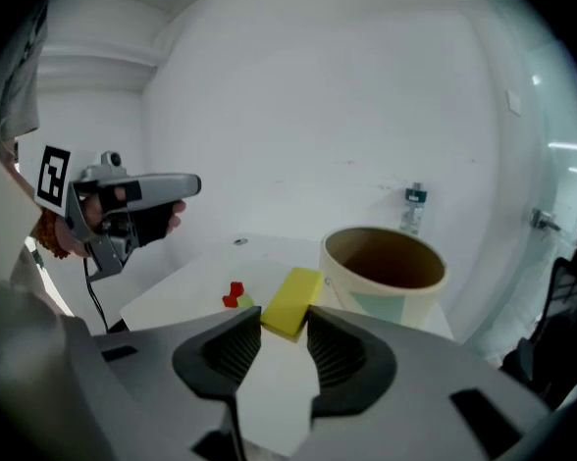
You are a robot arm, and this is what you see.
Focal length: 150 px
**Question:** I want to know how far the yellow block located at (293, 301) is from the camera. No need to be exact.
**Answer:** 4 in

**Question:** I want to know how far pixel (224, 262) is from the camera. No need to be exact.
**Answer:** 20 in

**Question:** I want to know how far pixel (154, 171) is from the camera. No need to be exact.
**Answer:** 36 in

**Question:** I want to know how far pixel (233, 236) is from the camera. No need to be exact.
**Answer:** 28 in

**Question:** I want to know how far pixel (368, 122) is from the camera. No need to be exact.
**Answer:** 16 in

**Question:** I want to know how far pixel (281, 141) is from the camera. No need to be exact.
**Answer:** 21 in

